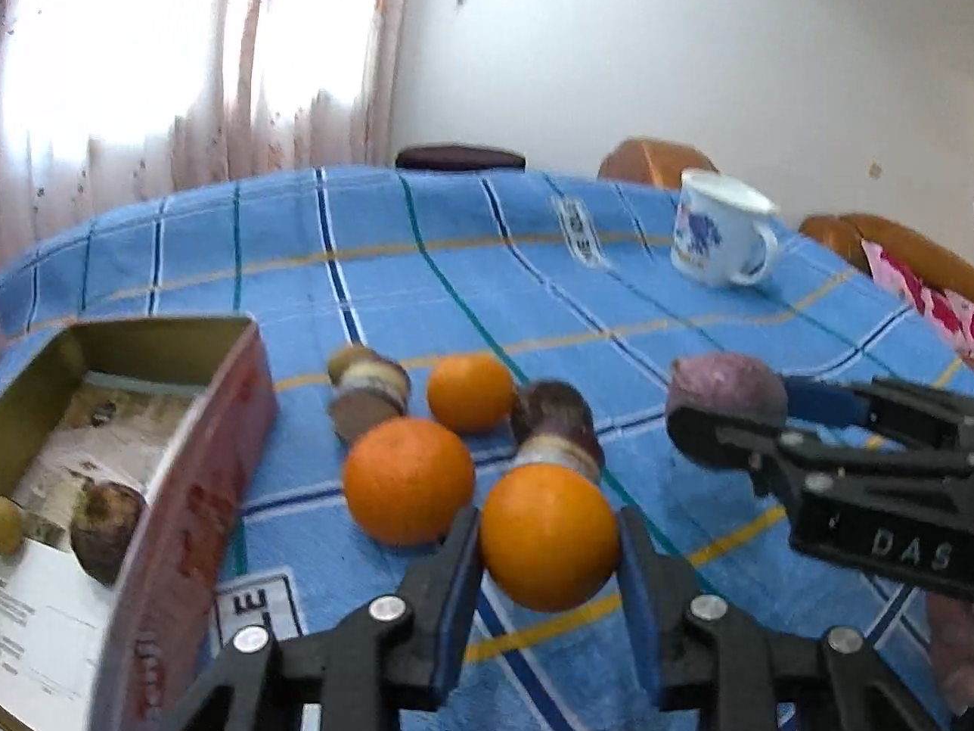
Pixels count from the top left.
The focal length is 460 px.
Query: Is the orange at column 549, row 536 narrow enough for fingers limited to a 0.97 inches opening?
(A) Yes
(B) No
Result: B
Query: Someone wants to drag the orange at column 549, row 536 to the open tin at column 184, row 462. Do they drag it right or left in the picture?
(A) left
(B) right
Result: A
